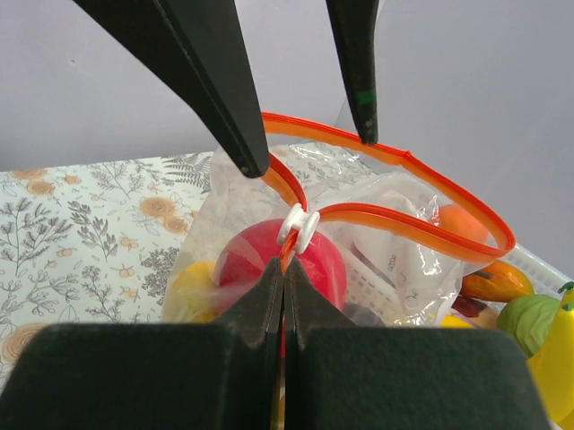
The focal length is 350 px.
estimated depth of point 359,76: 0.089m
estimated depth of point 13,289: 0.329m
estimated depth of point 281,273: 0.122m
